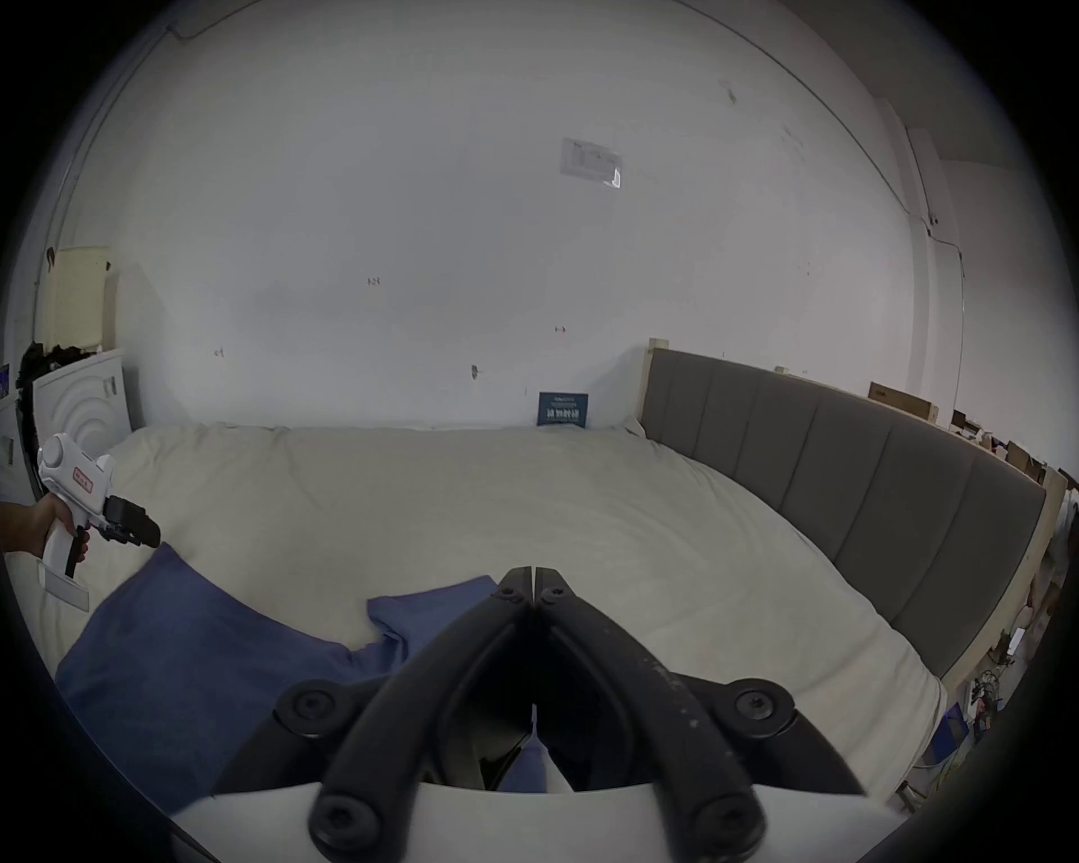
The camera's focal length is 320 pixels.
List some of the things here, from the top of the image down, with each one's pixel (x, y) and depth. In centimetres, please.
blue box: [553, 408], 110.3 cm
beige bed sheet: [302, 527], 41.2 cm

